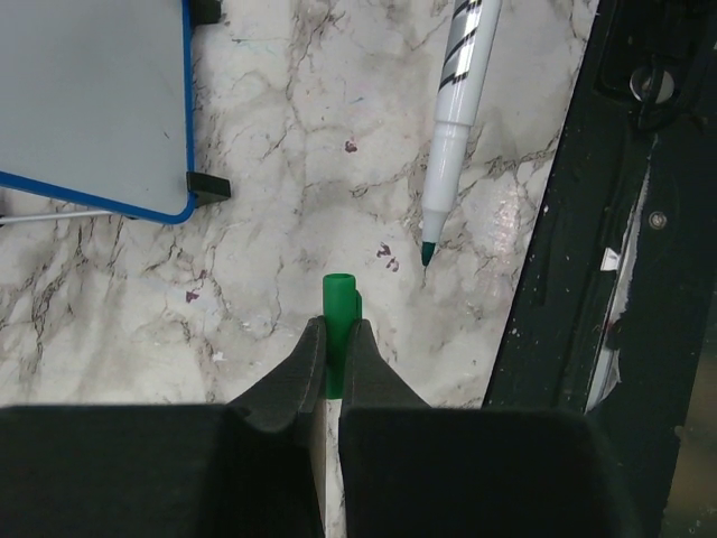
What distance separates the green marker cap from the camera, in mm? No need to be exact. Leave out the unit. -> 141
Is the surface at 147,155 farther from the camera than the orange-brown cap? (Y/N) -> Not found.
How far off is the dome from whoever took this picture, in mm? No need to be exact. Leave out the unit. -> Not in the image.
